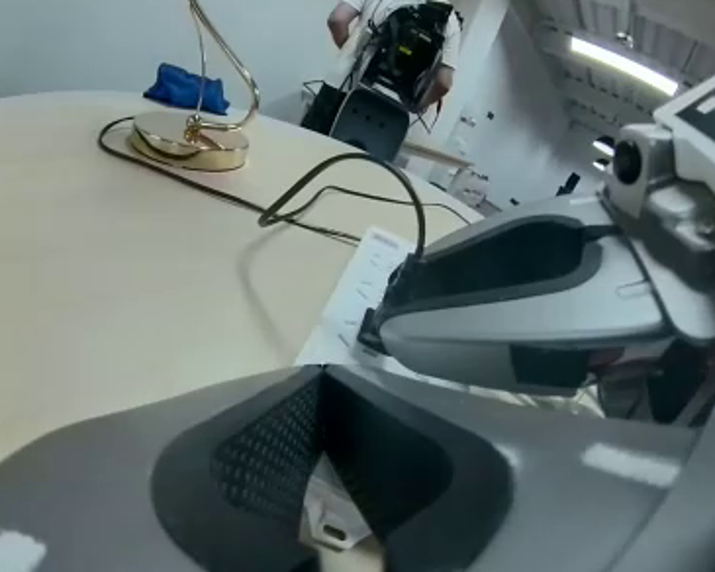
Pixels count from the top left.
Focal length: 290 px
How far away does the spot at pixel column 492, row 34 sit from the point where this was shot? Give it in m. 2.007 m
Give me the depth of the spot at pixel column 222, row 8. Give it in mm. 982 mm
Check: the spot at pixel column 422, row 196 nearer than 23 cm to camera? no
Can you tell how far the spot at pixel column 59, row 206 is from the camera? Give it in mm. 143 mm
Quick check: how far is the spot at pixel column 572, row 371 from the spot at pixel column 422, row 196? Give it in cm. 51.1 cm
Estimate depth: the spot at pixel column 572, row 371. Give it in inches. 3.4 in
